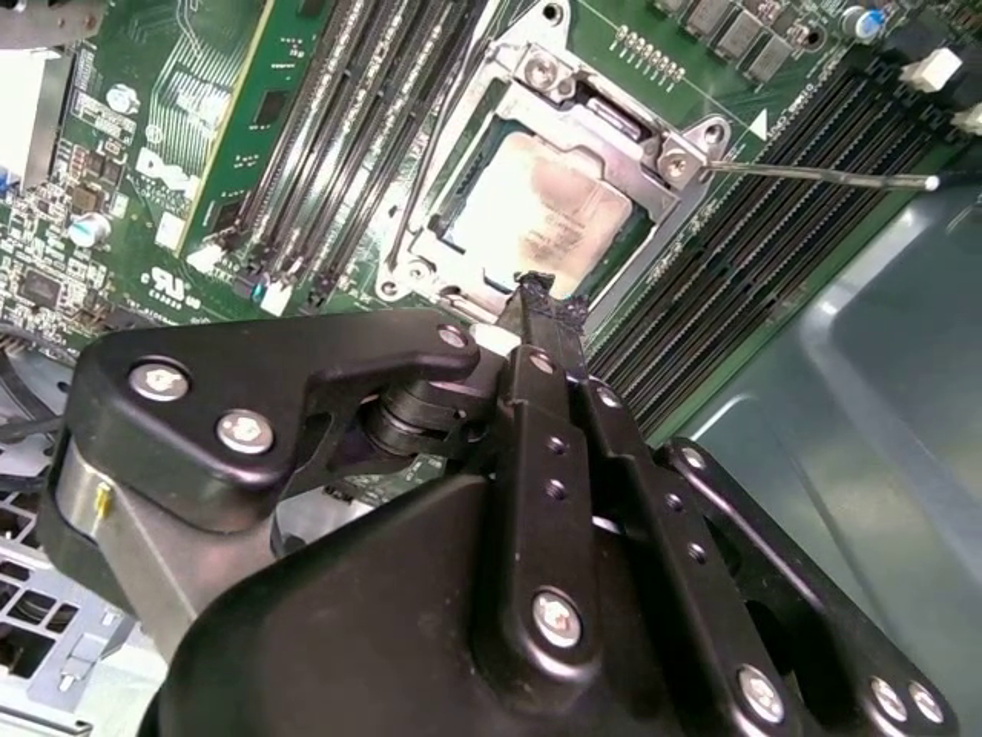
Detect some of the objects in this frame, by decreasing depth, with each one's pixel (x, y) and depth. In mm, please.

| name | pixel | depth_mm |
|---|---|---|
| black RAM slot | [330, 272] | 197 |
| black RAM slot | [313, 238] | 190 |
| black RAM slot | [283, 240] | 190 |
| black RAM slot | [312, 95] | 167 |
| green motherboard | [212, 160] | 150 |
| green RAM module | [283, 49] | 146 |

